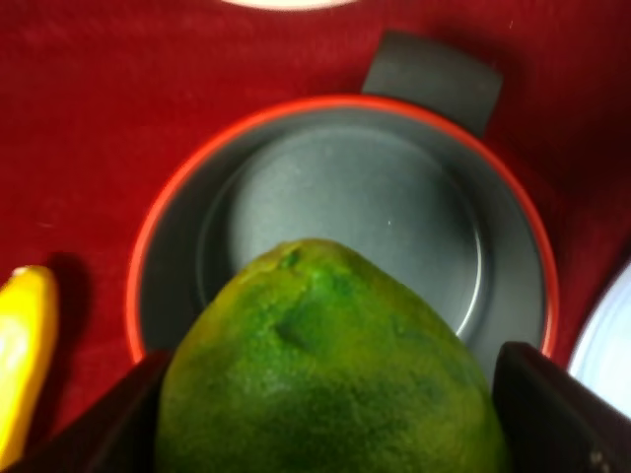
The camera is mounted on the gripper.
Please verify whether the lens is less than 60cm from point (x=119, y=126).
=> Yes
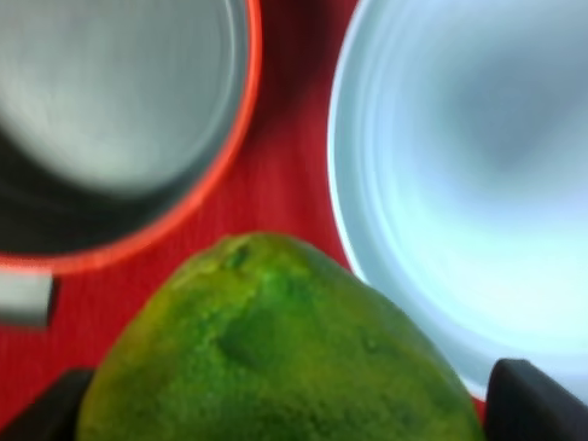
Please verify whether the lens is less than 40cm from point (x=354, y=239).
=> Yes
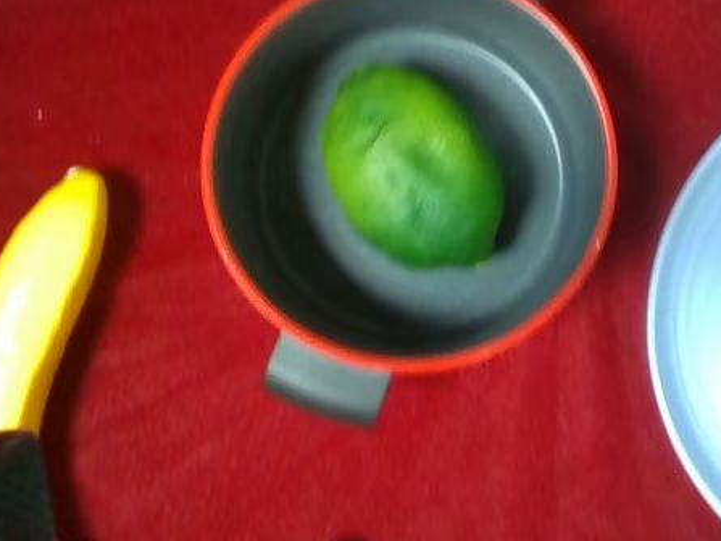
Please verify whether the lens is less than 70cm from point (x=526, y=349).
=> Yes
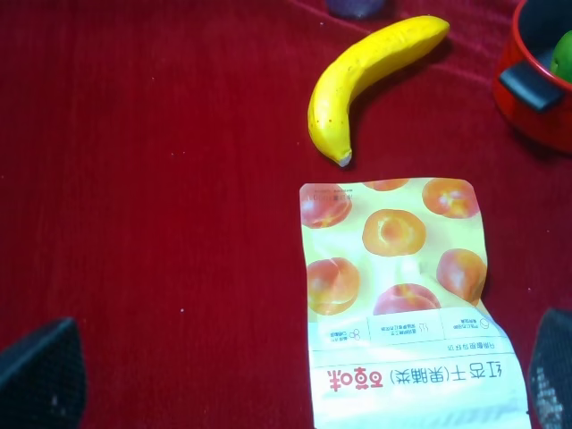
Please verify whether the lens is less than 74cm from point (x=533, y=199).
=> Yes
